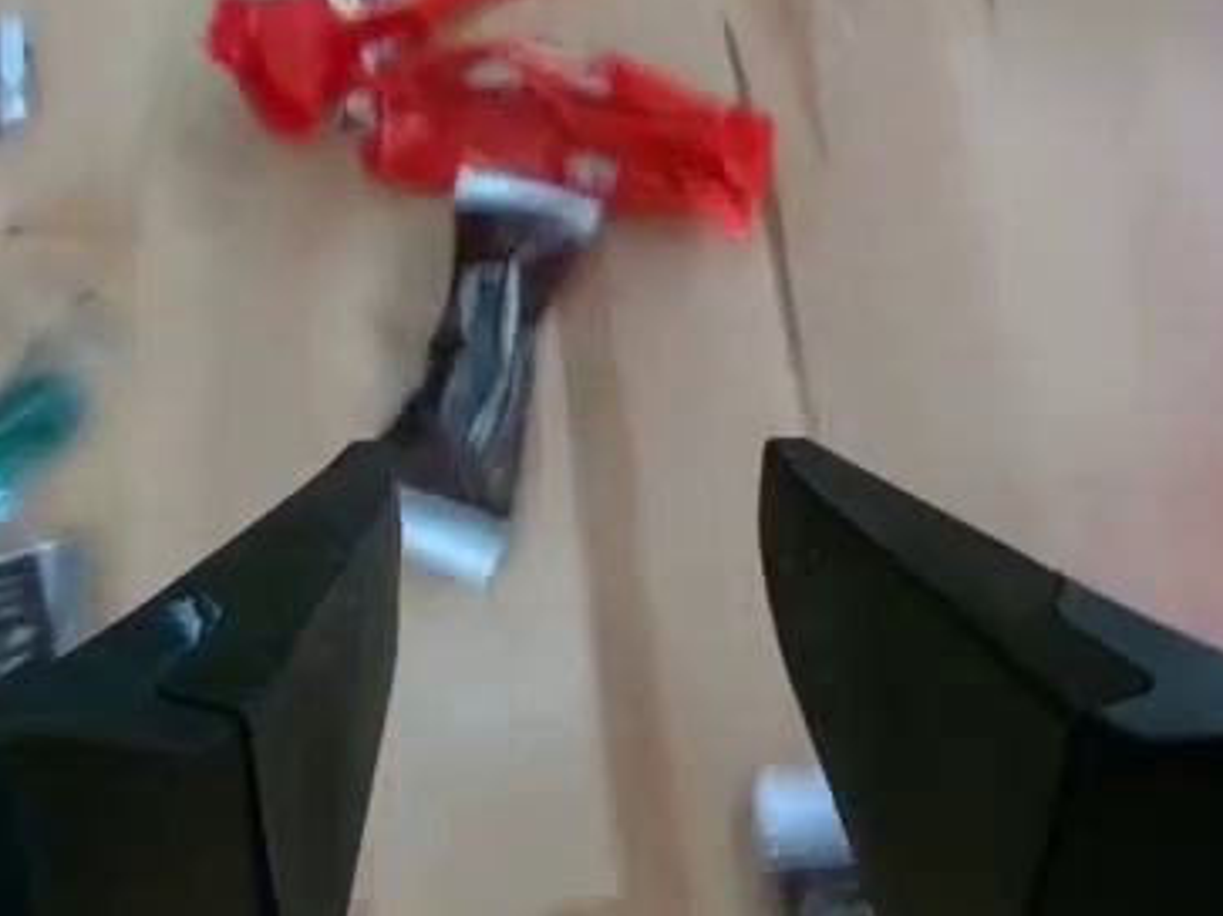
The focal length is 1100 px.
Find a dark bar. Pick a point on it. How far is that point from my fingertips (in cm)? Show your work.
Where the fingertips would meet: pixel (606, 496), depth ≈ 10.9 cm
Dark bar: pixel (480, 375), depth ≈ 20.4 cm
Ahead = object depth - fingertip depth = 20.4 - 10.9 = 9.5 cm
Right of the fingertips ≈ -1.4 cm
Down from the fingertips ≈ -0.6 cm
Straight-line distance = sqrt(ahead^2 + right^2 + down^2) = sqrt(9.5^2 + (-1.4)^2 + (-0.6)^2) = 9.6 cm
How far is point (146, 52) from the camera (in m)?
0.256
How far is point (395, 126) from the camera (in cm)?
22.0
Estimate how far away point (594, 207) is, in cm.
21.5
